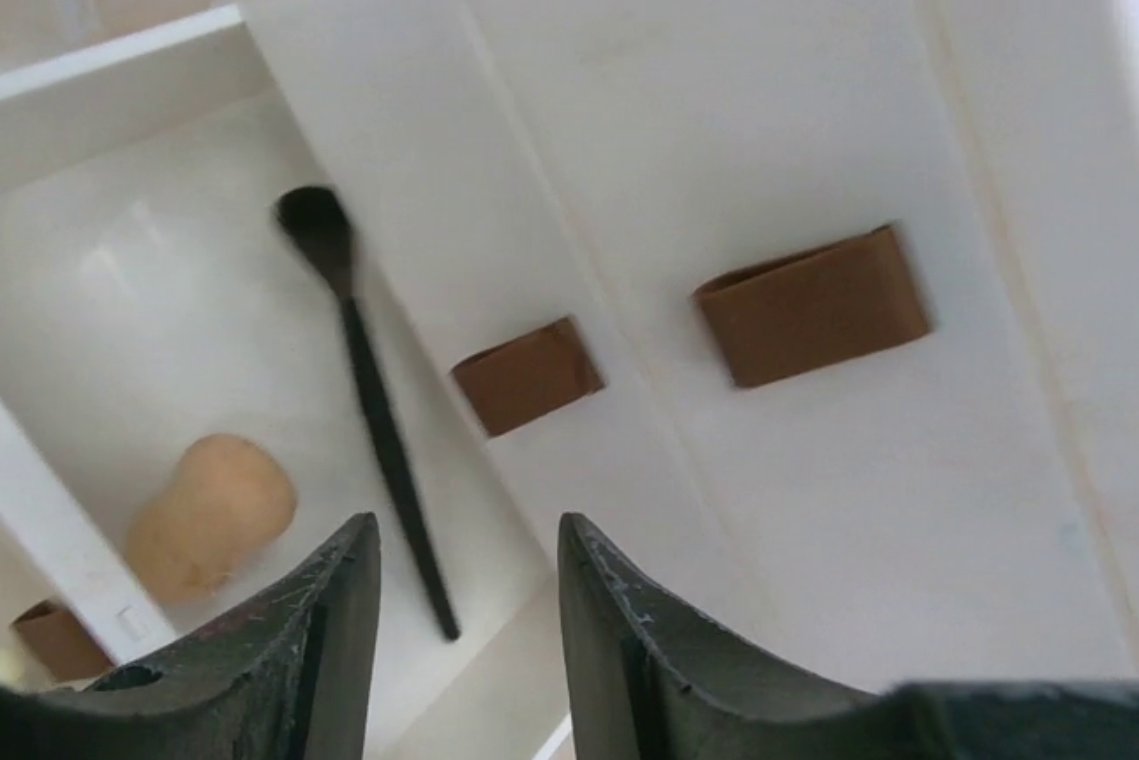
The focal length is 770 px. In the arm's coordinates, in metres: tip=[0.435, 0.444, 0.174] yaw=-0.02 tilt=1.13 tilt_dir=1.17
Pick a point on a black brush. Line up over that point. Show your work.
Black brush: pixel (316, 228)
Spot straight below the gripper: (264, 529)
Gap right in the image ≈ 0.005 m
Gap up in the image ≈ 0.089 m
Image right, in the arm's axes = (cos(yaw), sin(yaw)) = (cos(-0.02), sin(-0.02)) = (1.000, -0.020)
Image up, in the arm's axes = (-sin(yaw), cos(yaw)) = (0.020, 1.000)
Move = gap right · image right + gap up · image up = 0.005 · (1.000, -0.020) + 0.089 · (0.020, 1.000) = (0.007, 0.089) m
New position = tip + move = (0.435, 0.444) + (0.007, 0.089) = (0.442, 0.533) m
Length of the move = √(0.007² + 0.089²) = 0.089 m
Lined up before the move (within 0.02 m)? 0.089 ≥ 0.02, so no
